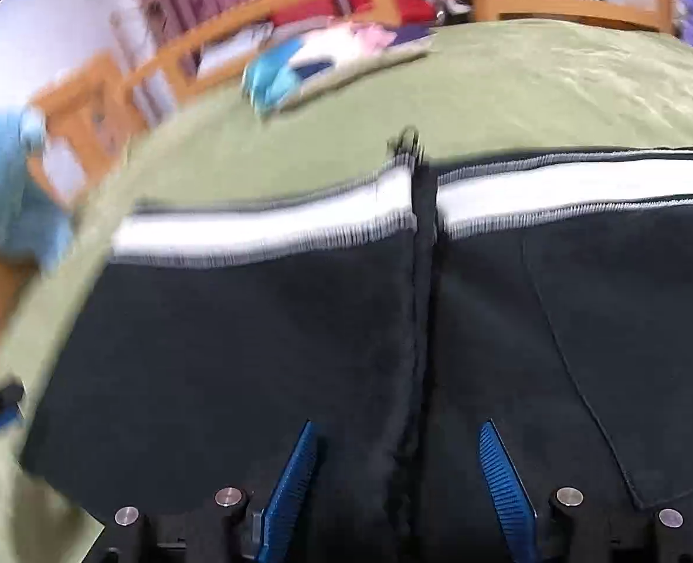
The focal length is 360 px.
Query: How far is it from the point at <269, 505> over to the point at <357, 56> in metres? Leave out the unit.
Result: 0.664
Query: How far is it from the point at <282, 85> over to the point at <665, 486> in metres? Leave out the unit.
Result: 0.649
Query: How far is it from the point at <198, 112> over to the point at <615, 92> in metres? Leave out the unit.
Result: 0.952
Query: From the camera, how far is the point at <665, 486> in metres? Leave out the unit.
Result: 0.079
